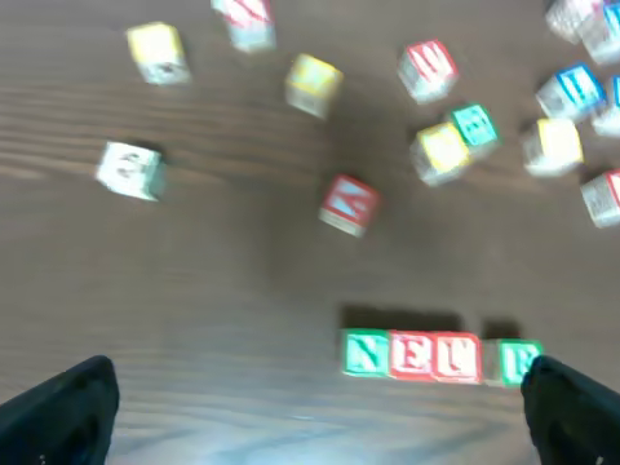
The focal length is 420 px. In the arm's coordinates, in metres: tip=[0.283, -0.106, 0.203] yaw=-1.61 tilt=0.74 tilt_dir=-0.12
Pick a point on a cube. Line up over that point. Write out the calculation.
Cube: at (616, 193)
Where the gripper would land: (291, 362)
Gap right in the picture ≈ 0.241 m
Gap up in the picture ≈ 0.126 m
Picture right, in the arm's axes = (cos(yaw), sin(yaw)) = (cos(-1.61), sin(-1.61)) = (-0.039, -0.999)
Picture up, in the arm's axes = (-sin(yaw), cos(yaw)) = (0.999, -0.039)
Move = gap right · picture right + gap up · picture up = 0.241 · (-0.039, -0.999) + 0.126 · (0.999, -0.039) = (0.116, -0.246) m
Target = tip + move = (0.283, -0.106) + (0.116, -0.246) = (0.399, -0.352) m
Distance to move = √(0.116² + (-0.246)²) = 0.272 m
Lined up already (within 0.02 m)? 0.272 ≥ 0.02, so no
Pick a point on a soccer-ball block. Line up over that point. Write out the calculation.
Soccer-ball block: at (154, 43)
Where the gripper would land: (291, 362)
Gap right in the picture ≈ -0.113 m
Gap up in the picture ≈ 0.234 m
Picture right, in the arm's axes = (cos(yaw), sin(yaw)) = (cos(-1.61), sin(-1.61)) = (-0.039, -0.999)
Picture up, in the arm's axes = (-sin(yaw), cos(yaw)) = (0.999, -0.039)
Move = gap right · picture right + gap up · picture up = -0.113 · (-0.039, -0.999) + 0.234 · (0.999, -0.039) = (0.238, 0.104) m
Target = tip + move = (0.283, -0.106) + (0.238, 0.104) = (0.521, -0.002) m
Distance to move = √(0.238² + 0.104²) = 0.260 m
Lined up already (within 0.02 m)? 0.260 ≥ 0.02, so no
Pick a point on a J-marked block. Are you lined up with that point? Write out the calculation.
J-marked block: at (315, 78)
Where the gripper would land: (291, 362)
Gap right in the picture ≈ 0.012 m
Gap up in the picture ≈ 0.211 m
Picture right, in the arm's axes = (cos(yaw), sin(yaw)) = (cos(-1.61), sin(-1.61)) = (-0.039, -0.999)
Picture up, in the arm's axes = (-sin(yaw), cos(yaw)) = (0.999, -0.039)
Move = gap right · picture right + gap up · picture up = 0.012 · (-0.039, -0.999) + 0.211 · (0.999, -0.039) = (0.210, -0.020) m
Target = tip + move = (0.283, -0.106) + (0.210, -0.020) = (0.493, -0.126) m
Distance to move = √(0.210² + (-0.020)²) = 0.211 m
Lined up (within 0.02 m)? 0.211 ≥ 0.02, so no
